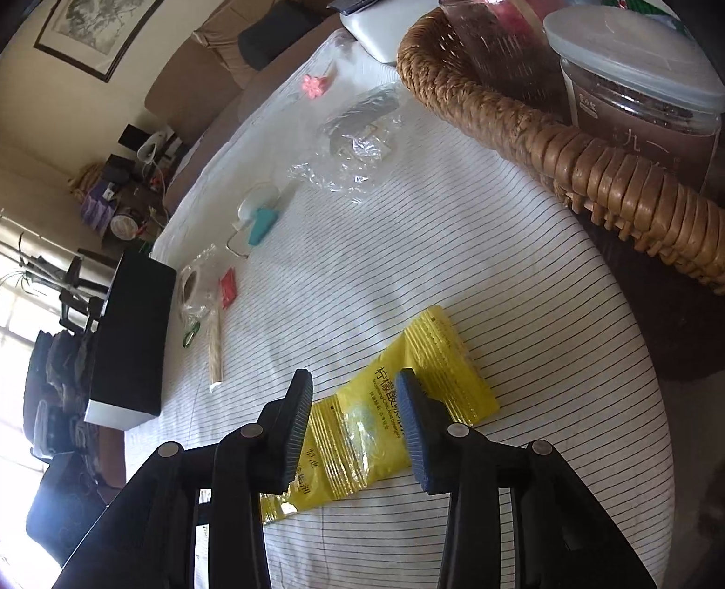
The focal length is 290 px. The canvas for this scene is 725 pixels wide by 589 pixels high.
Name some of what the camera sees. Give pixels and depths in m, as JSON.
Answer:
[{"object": "yellow sachet", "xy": [367, 426], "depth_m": 0.129}, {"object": "black box", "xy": [132, 341], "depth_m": 0.333}]

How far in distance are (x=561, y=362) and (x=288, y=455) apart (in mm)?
110

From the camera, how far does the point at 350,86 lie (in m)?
0.310

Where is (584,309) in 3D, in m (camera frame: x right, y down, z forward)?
(0.096, 0.006, 0.096)

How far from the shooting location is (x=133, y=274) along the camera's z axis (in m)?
0.377

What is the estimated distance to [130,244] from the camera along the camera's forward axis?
5.040ft

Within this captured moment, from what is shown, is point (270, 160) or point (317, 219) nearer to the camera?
point (317, 219)

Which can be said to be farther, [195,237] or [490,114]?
[195,237]

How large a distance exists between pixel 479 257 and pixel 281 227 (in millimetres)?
194

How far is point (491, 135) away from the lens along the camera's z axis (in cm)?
7.4

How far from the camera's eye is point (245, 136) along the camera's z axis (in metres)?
0.495

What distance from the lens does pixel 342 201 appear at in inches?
8.74

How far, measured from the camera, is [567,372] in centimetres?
9.4

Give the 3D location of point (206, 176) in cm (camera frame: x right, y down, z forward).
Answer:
(-36.0, -27.8, 55.4)

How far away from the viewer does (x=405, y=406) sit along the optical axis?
9.7 cm

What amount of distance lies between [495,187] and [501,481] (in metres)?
0.144

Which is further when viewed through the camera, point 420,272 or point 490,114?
point 420,272

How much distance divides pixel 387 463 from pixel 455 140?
0.655 feet
